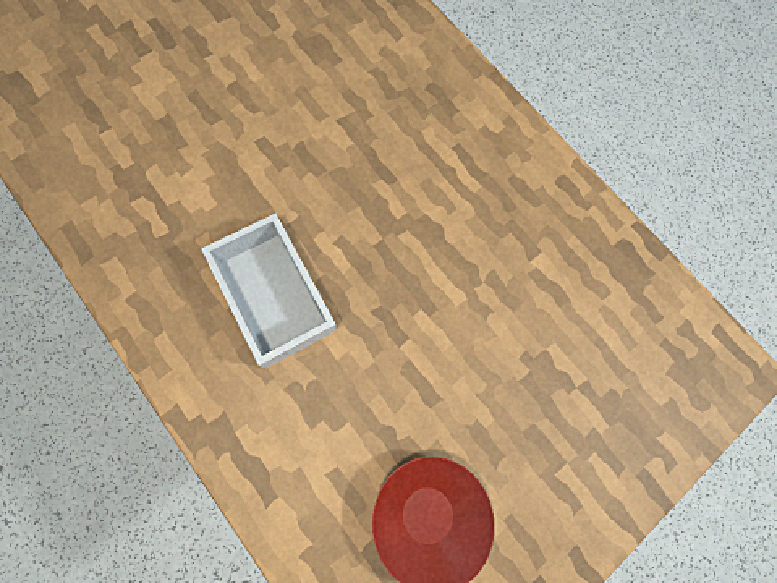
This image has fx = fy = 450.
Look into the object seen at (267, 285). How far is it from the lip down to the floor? 5.0 cm
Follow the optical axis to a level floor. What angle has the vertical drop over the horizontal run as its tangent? 76°
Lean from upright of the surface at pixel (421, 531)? 89°
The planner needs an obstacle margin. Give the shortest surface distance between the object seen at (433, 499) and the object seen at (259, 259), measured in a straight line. 16.4 cm
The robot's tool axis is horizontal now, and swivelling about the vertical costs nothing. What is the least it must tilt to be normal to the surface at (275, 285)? 90°
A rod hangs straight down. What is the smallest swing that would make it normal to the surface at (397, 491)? 39°
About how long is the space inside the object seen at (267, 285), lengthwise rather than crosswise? 13.1 cm
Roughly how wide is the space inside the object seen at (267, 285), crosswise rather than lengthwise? 7.7 cm
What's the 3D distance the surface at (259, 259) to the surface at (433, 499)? 34.1 cm
